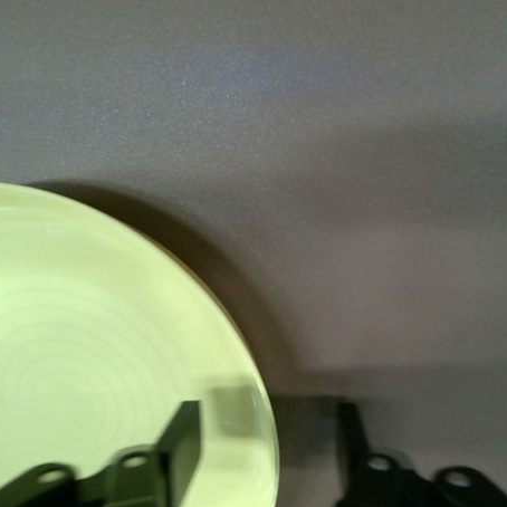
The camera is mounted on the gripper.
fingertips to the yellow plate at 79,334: 0.079 m
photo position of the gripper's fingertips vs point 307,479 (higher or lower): higher
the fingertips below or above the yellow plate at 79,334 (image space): below
